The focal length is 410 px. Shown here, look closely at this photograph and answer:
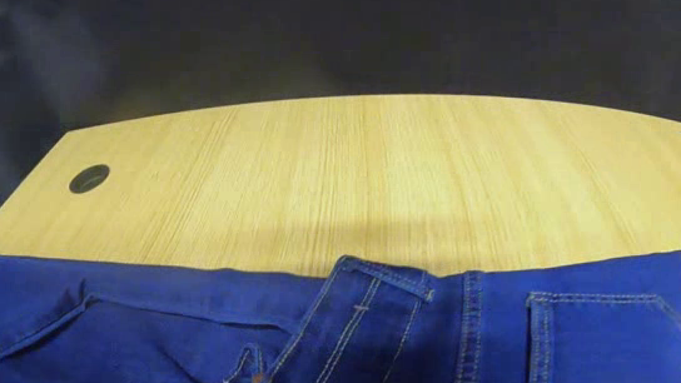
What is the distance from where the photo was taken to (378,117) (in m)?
0.454

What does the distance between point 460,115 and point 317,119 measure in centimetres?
16.7

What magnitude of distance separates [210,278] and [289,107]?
0.299m

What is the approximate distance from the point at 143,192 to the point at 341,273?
251 mm

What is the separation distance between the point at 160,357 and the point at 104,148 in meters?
0.388

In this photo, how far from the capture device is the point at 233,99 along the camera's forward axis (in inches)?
20.02

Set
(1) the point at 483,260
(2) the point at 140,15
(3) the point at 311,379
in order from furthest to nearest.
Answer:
(2) the point at 140,15 → (1) the point at 483,260 → (3) the point at 311,379

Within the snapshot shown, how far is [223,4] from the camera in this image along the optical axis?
38.8 cm

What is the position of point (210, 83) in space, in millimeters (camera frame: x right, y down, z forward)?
(-156, -163, 485)

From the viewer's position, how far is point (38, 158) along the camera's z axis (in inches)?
20.54

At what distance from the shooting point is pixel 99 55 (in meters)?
0.436

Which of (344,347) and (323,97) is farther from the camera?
(323,97)

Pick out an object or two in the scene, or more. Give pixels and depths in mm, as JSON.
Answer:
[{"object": "jeans", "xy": [401, 353], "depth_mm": 200}, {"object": "table", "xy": [376, 165], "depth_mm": 379}]

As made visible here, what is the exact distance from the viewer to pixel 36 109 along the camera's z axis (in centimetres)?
47.1

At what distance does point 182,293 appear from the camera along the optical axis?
0.826 feet

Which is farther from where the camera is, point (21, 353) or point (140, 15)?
point (140, 15)

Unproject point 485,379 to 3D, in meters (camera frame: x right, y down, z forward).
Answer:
(0.083, 0.101, 0.177)

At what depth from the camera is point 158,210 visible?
352mm
